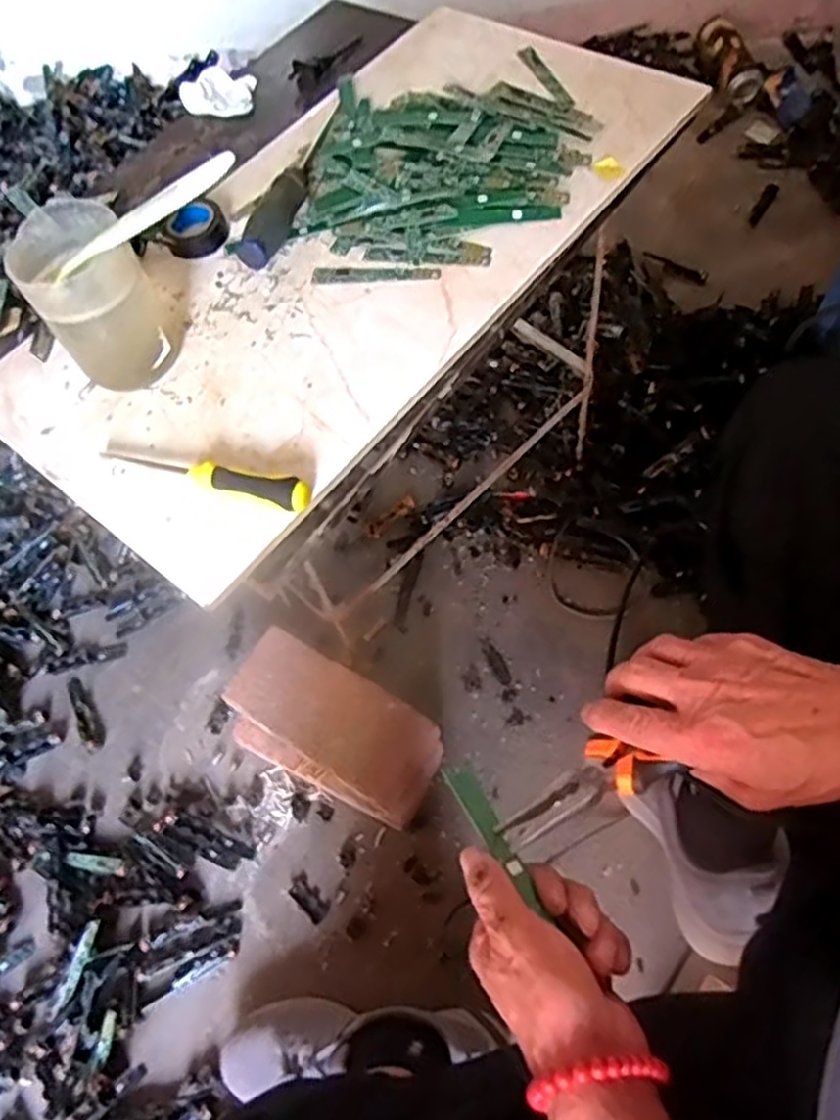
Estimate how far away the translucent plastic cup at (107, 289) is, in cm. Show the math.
Edges: (37, 207), (137, 390)
Real size across the view ≈ 14.4 cm
Size in the image = sqrt((137 - 37)^2 + (390 - 207)^2) = 209 px
Focal length ≈ 750 px
Distance = focal length * real size / size in the image = 750 * 14.4 / 209 = 51.7 cm
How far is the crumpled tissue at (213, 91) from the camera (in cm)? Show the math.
Edges: (178, 89), (255, 89)
Real size across the view ≈ 7.5 cm
Size in the image = 255 - 178 = 77 px
Distance = focal length * real size / size in the image = 750 * 7.5 / 77 = 73.1 cm
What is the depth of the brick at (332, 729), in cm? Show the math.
Edges: (236, 671), (431, 785)
Real size across the view ≈ 25.6 cm
Size in the image = sqrt((431 - 236)^2 + (785 - 671)^2) = 226 px
Distance = focal length * real size / size in the image = 750 * 25.6 / 226 = 85.0 cm
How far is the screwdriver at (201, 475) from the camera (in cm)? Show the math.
Edges: (103, 450), (308, 505)
Real size across the view ≈ 14.1 cm
Size in the image = sqrt((308 - 103)^2 + (505 - 450)^2) = 212 px
Distance = focal length * real size / size in the image = 750 * 14.1 / 212 = 49.9 cm
